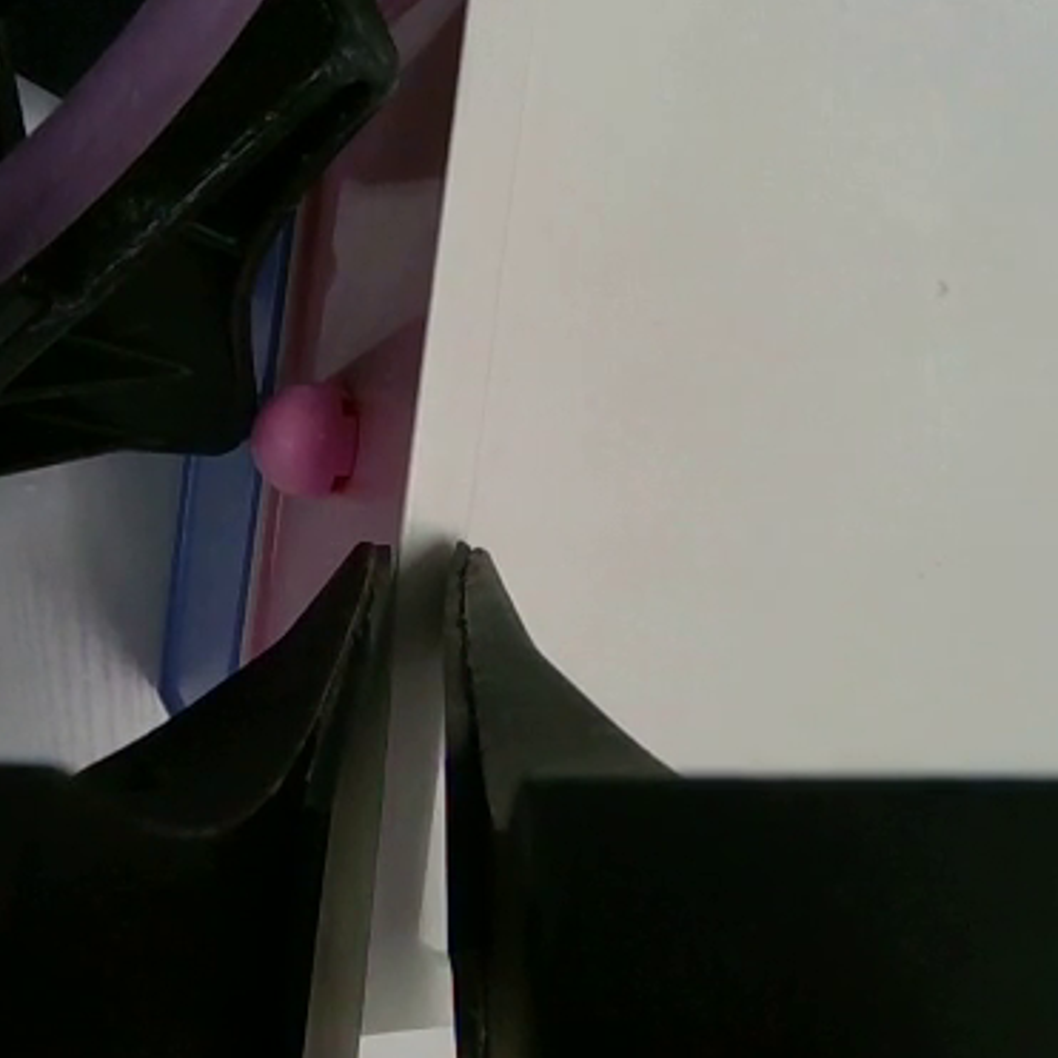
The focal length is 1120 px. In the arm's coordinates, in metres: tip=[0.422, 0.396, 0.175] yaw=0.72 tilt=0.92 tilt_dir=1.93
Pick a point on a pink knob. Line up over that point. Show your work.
Pink knob: at (306, 432)
Where the gripper would land: (244, 501)
Error right in the image ≈ -0.009 m, after correcting for the viewing angle (in raw pixels, the point is right of the landing spot)
Error up in the image ≈ 0.019 m
Image right, in the arm's axes = (cos(yaw), sin(yaw)) = (cos(0.72), sin(0.72)) = (0.752, 0.659)
Image up, in the arm's axes = (-sin(yaw), cos(yaw)) = (-0.659, 0.752)
Move = error right * image right + error up * image up = -0.009 * (0.752, 0.659) + 0.019 * (-0.659, 0.752) = (-0.019, 0.008) m
Goal = tip + move = (0.422, 0.396) + (-0.019, 0.008) = (0.403, 0.404) m
Length of the move = sqrt((-0.019)^2 + 0.008^2) = 0.021 m
Already lined up (within 0.02 m)? 0.021 >= 0.02, so no
